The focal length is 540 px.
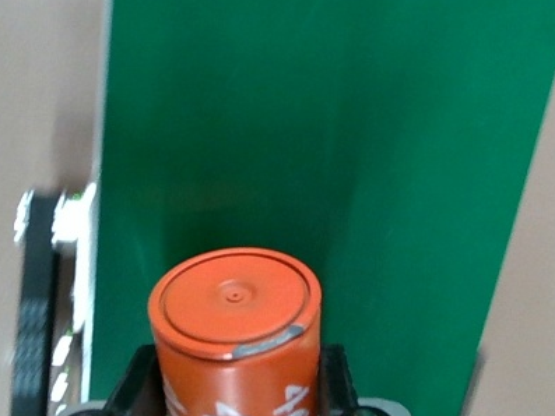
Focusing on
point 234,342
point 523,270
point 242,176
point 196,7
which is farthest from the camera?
point 523,270

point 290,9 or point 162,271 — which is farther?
point 162,271

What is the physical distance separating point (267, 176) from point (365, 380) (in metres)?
0.09

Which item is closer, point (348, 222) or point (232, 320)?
point (232, 320)

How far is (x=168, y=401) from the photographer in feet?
0.47

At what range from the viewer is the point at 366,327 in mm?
204

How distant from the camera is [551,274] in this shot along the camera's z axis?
0.31m

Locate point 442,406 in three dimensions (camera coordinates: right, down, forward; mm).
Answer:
(67, 81, 227)

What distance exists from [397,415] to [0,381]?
187 millimetres

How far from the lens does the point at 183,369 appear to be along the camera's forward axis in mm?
127

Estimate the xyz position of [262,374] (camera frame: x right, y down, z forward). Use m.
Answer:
(-0.004, 0.038, 0.125)

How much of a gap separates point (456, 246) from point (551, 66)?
7.0cm

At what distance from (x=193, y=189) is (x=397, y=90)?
0.07m

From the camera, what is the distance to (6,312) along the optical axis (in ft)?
0.80

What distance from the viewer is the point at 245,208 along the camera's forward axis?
176 millimetres

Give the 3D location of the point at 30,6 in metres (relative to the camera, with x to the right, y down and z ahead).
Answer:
(-0.095, -0.078, 0.202)

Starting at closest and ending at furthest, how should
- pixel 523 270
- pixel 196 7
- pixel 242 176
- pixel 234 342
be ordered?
pixel 234 342
pixel 196 7
pixel 242 176
pixel 523 270

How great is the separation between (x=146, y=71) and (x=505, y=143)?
12.2cm

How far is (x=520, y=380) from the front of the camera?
0.33 meters

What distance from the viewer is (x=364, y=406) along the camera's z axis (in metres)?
0.12

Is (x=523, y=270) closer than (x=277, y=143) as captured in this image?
No

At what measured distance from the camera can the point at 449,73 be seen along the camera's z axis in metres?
0.17

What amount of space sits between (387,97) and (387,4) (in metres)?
0.03
